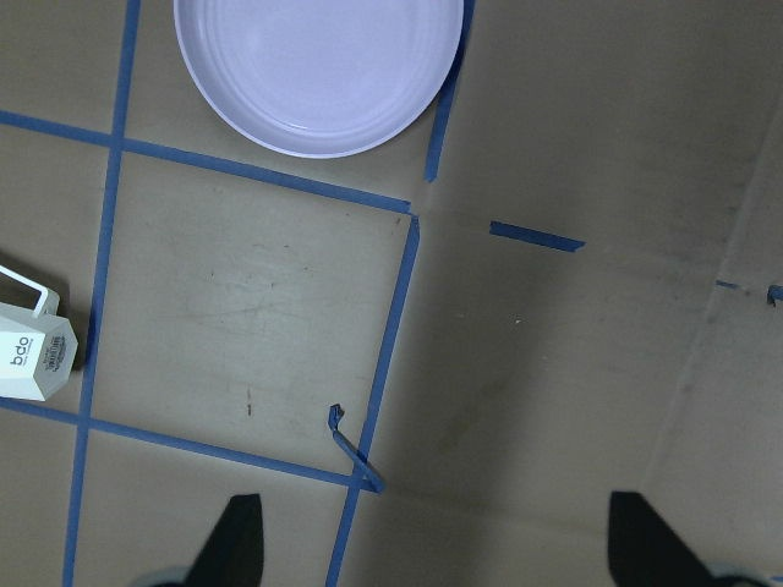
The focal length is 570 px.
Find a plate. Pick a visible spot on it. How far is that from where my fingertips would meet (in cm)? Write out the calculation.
Where the fingertips would meet: at (438, 498), depth ≈ 16.0 cm
Plate: at (316, 78), depth ≈ 41.6 cm
Forward = object depth - fingertip depth = 41.6 - 16.0 = 25.6 cm
Right of the fingertips ≈ -7.1 cm
Down from the fingertips ≈ -21.6 cm
Distance = sqrt(forward^2 + right^2 + down^2) = sqrt(25.6^2 + (-7.1)^2 + (-21.6)^2) = 34.2 cm
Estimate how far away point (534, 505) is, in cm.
49.0
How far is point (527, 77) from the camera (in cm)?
41.6
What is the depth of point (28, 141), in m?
0.44
